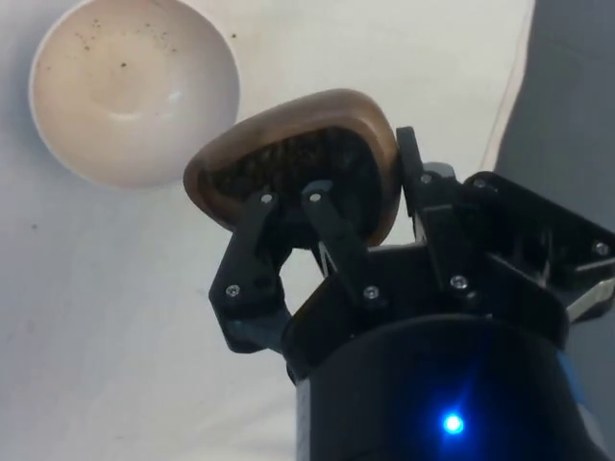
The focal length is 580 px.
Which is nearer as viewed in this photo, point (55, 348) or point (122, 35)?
point (122, 35)

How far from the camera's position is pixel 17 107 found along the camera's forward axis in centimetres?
36.7

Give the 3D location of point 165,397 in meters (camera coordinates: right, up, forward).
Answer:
(-0.132, -0.144, 0.541)

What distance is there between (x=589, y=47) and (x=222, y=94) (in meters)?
0.799

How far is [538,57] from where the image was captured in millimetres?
934

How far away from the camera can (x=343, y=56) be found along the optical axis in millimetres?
436

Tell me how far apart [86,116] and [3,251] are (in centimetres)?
11.7

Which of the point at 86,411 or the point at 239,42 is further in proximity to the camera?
the point at 86,411

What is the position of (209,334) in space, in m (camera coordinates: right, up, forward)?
(-0.089, -0.084, 0.524)

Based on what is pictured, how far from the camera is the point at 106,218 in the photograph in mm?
428

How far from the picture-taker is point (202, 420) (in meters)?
0.575

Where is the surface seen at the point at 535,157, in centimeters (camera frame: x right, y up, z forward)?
(39.8, 14.6, 103.4)

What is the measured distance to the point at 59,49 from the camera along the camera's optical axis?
34.4cm

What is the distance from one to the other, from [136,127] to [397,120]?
0.690 ft

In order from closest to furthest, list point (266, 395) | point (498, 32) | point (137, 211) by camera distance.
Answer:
point (137, 211) → point (498, 32) → point (266, 395)

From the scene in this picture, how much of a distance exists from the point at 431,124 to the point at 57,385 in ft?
1.254

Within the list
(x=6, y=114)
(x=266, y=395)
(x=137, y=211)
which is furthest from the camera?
(x=266, y=395)

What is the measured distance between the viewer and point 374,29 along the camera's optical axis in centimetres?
43.5

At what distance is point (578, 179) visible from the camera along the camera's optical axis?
106.4 centimetres

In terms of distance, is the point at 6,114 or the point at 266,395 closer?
the point at 6,114

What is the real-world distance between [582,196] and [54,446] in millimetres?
961

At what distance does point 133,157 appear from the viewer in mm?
381

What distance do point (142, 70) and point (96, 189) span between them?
0.091 m
